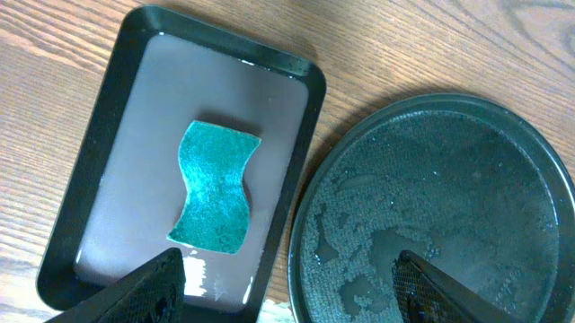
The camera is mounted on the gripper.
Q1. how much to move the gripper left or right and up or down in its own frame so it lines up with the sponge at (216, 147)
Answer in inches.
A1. left: 2.6 in; down: 1.4 in

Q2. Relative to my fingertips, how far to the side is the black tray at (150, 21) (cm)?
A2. left: 13.0 cm

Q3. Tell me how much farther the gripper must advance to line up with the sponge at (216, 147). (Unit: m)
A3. roughly 0.177 m

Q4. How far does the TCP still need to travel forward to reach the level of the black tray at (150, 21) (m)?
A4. roughly 0.229 m

